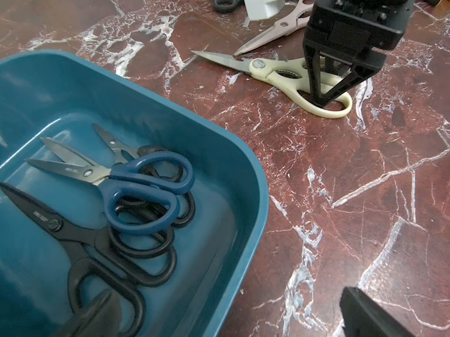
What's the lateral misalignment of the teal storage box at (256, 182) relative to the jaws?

0.017 metres to the right

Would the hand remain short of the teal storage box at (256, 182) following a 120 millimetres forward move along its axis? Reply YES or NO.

NO

